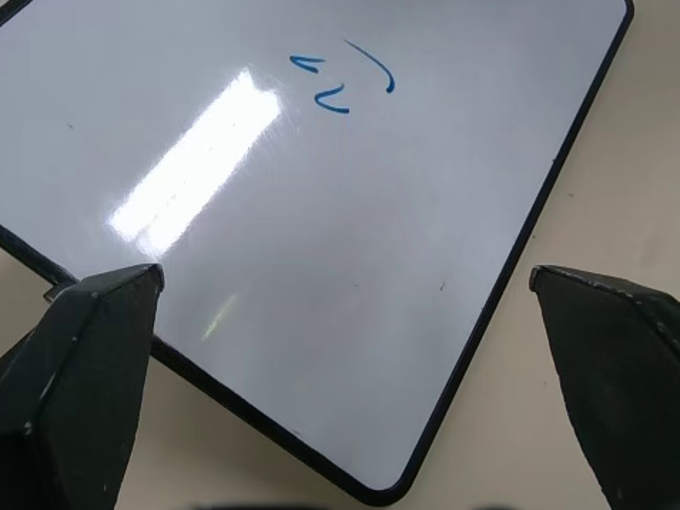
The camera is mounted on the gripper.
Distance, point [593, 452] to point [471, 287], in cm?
13.6 cm or so.
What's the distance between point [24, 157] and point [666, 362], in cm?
I get 16.6 cm.
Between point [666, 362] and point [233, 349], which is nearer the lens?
Point [666, 362] is closer to the camera.
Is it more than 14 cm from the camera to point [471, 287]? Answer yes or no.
Yes.
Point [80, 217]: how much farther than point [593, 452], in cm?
Approximately 7.8 cm.
